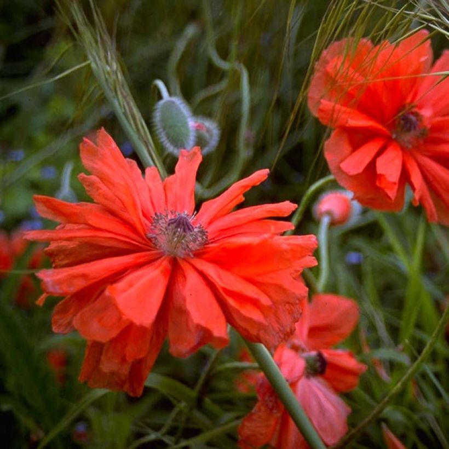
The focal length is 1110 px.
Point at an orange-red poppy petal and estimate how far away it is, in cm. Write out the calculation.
Position in the image: (91, 272)
Edge pixels: (42, 285), (156, 254)
Size in pixels = sqrt((156 - 42)**2 + (285 - 254)**2) = 118 px
Physical size ~ 3.4 cm
Distance from the camera = focal length * physical size / size in pixels = 1110 * 3.4 / 118 = 32.0 cm
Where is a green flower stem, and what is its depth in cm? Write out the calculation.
Position in the image: (323, 252)
Edge pixels: (322, 292), (325, 213)
Size in pixels = sqrt((325 - 322)**2 + (292 - 213)**2) = 79 px
Physical size ~ 3.2 cm
Distance from the camera = focal length * physical size / size in pixels = 1110 * 3.2 / 79 = 45.0 cm
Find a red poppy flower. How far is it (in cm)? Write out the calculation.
Position in the image: (165, 265)
Edge pixels: (27, 234), (312, 265)
Size in pixels = sqrt((312 - 27)**2 + (265 - 234)**2) = 287 px
Physical size ~ 8.6 cm
Distance from the camera = focal length * physical size / size in pixels = 1110 * 8.6 / 287 = 33.3 cm
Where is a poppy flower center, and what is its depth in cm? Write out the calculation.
Position in the image: (177, 234)
Edge pixels: (151, 225), (206, 243)
Size in pixels = sqrt((206 - 151)**2 + (243 - 225)**2) = 58 px
Physical size ~ 1.8 cm
Distance from the camera = focal length * physical size / size in pixels = 1110 * 1.8 / 58 = 34.4 cm
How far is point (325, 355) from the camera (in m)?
0.407
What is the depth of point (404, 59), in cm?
39.1
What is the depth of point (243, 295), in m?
0.321
